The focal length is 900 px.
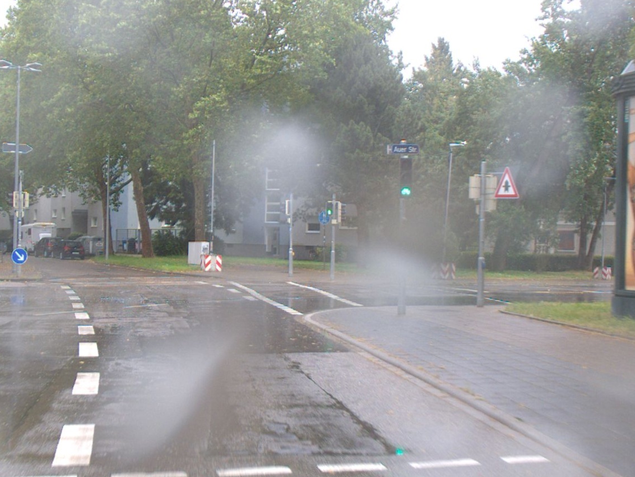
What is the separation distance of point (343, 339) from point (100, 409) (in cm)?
667

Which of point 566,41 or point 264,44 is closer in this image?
point 264,44

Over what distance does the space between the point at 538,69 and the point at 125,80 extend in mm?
25576

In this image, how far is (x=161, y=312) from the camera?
18985 mm

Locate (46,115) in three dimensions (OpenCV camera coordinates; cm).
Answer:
(-1401, -604, 4589)

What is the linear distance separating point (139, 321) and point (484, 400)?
29.1 feet

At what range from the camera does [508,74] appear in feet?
204

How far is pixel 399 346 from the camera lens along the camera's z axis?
43.2ft

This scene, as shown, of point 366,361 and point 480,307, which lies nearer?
point 366,361

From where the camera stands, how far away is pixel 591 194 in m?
53.5

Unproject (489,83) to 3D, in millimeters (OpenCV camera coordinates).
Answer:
(10930, -9399, 58819)

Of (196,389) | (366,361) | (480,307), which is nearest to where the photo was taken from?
(196,389)

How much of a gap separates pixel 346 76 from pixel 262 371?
37.0 m

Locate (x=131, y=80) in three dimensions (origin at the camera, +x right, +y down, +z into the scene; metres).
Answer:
(-9.25, -7.50, 44.60)

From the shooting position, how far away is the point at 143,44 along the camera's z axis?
4327 centimetres

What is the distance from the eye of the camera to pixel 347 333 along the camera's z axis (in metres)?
14.9

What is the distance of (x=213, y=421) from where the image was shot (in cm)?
767

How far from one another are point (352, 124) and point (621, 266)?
2649 cm

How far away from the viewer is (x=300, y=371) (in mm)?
10795

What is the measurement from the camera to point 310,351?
12.6 meters

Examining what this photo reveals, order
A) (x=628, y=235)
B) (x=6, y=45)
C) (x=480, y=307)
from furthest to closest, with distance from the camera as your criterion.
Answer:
(x=6, y=45) → (x=480, y=307) → (x=628, y=235)

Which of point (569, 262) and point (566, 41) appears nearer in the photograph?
point (566, 41)

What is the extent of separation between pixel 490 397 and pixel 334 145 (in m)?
34.3
